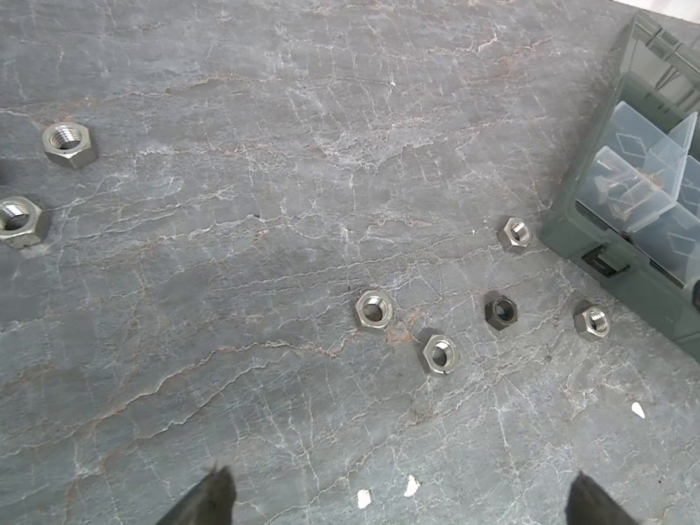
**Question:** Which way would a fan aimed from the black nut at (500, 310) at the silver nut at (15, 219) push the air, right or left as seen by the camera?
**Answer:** Left

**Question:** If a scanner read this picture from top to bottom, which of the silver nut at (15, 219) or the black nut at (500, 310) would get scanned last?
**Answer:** The black nut

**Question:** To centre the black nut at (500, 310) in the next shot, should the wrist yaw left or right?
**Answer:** Right

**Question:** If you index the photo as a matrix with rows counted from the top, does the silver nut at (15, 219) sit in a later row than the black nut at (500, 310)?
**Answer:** No

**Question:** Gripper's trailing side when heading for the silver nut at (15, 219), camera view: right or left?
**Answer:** Right

